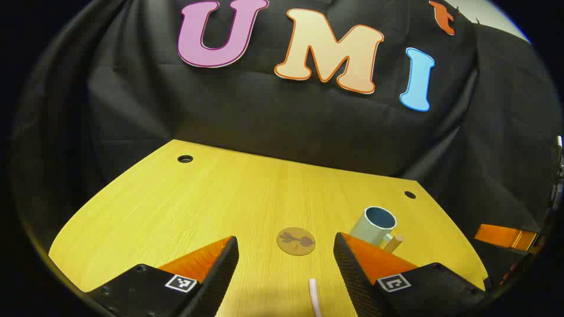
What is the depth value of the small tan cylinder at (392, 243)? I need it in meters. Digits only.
0.252
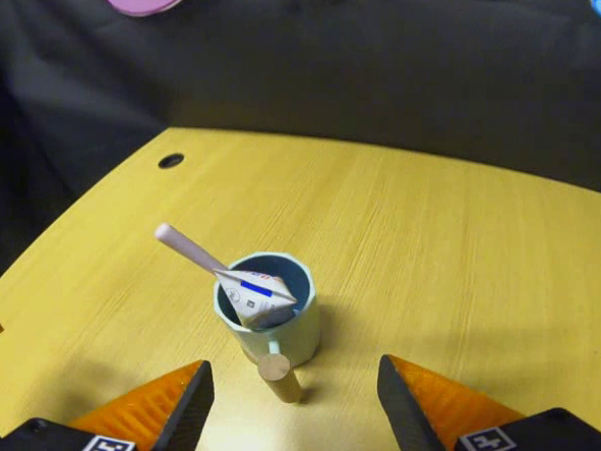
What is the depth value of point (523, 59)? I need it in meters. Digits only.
0.290
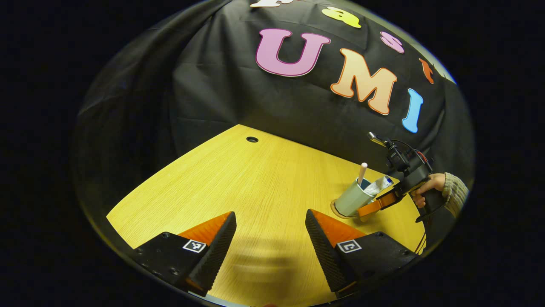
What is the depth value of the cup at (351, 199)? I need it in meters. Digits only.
0.304
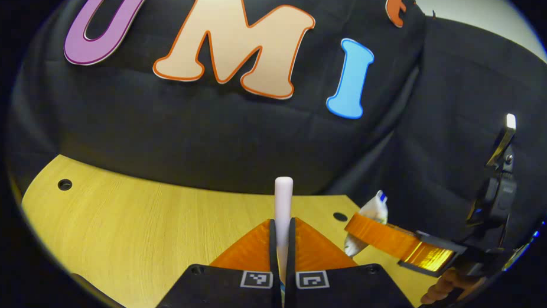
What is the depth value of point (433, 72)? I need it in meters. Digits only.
0.550
